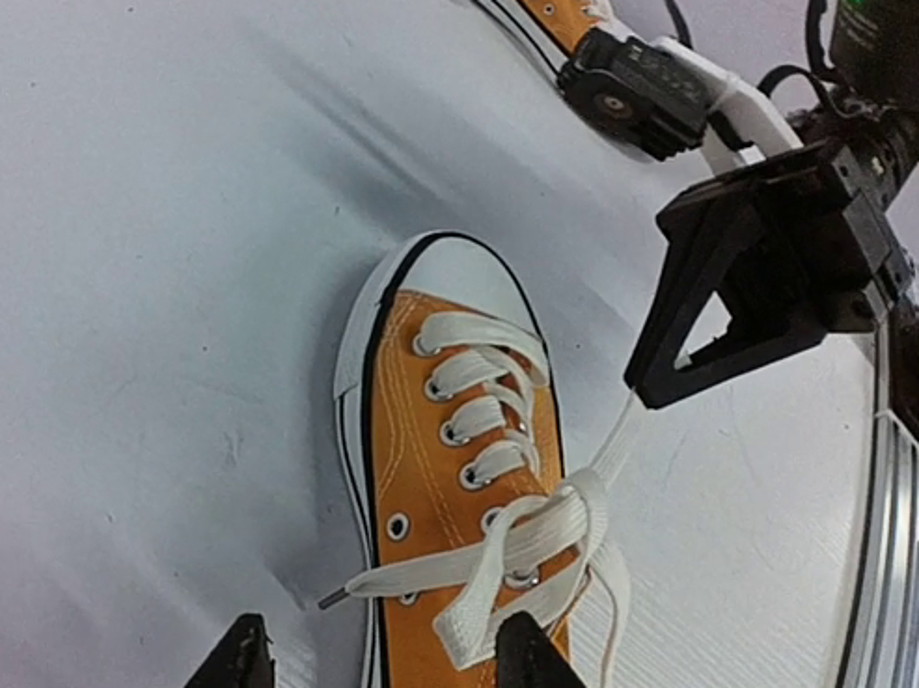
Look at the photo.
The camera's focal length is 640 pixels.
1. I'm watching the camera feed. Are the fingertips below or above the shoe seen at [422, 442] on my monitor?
below
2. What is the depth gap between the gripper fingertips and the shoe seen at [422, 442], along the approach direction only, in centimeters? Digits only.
10.2
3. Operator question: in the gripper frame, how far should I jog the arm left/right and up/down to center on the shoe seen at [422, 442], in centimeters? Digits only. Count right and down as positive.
0.9, 3.6
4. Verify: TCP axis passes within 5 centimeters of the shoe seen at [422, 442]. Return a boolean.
true
